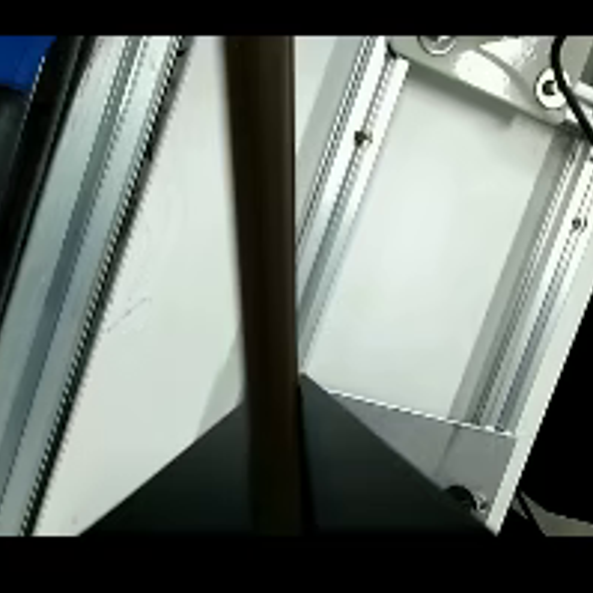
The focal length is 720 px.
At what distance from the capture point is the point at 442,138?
1.144 ft

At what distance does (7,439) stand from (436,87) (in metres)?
0.257

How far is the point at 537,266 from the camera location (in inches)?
14.73

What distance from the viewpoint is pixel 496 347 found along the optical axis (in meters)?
0.386

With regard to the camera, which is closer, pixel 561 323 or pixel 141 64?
pixel 141 64

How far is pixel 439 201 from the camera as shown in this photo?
0.356 metres

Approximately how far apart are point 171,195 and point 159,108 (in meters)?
0.037

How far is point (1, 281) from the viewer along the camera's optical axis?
0.303 metres

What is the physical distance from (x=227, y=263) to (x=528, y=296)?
0.522 feet

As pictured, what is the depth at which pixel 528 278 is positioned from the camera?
37.8 centimetres

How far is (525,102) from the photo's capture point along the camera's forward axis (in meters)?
0.338

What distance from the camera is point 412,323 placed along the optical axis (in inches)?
14.45

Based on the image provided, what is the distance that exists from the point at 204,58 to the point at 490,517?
0.289m

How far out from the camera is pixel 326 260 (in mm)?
329

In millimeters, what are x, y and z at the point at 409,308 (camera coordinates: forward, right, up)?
(364, 57, -6)

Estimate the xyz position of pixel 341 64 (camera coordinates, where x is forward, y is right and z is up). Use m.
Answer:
(0.324, 0.020, 0.105)

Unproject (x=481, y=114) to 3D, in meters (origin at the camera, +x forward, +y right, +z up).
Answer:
(0.353, 0.090, 0.089)

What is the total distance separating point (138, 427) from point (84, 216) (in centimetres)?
10.1

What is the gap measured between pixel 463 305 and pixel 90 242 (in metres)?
0.190
